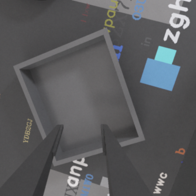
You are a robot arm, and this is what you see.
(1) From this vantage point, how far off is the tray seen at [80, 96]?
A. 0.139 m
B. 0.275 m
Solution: B.
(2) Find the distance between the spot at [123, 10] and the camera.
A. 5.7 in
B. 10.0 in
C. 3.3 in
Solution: B.
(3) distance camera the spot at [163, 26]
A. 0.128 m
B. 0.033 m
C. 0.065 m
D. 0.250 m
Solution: D.
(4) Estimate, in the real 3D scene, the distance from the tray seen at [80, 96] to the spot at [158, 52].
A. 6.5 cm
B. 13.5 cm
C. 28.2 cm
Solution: B.
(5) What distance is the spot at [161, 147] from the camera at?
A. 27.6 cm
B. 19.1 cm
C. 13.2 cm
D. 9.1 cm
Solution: A.
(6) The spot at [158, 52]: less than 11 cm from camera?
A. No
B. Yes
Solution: A.
